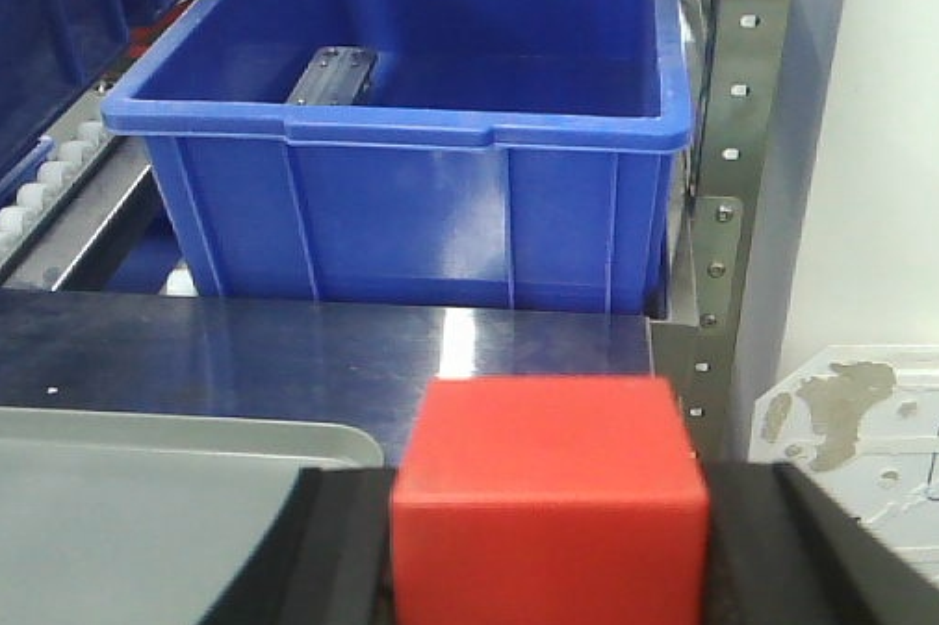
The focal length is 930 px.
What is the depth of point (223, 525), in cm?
43.6
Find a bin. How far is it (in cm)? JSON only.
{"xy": [494, 169], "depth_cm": 55.3}
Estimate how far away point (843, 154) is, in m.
0.769
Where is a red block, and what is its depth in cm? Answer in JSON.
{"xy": [552, 496], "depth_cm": 9.0}
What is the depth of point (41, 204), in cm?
77.3
